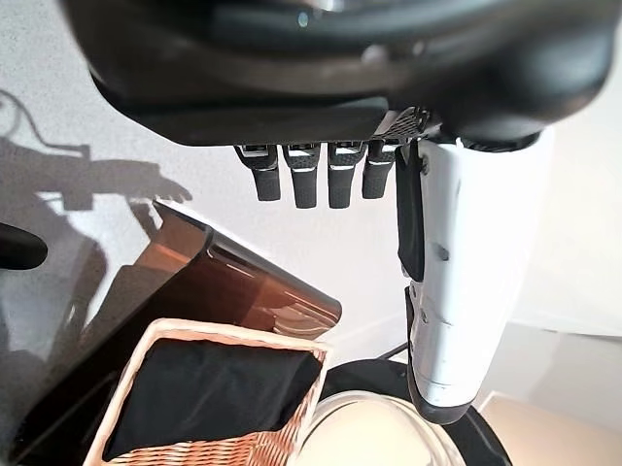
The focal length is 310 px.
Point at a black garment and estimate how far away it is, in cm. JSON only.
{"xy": [197, 390], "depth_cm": 29.6}
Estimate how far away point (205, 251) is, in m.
0.341
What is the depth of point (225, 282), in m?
0.380
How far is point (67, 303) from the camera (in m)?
0.536
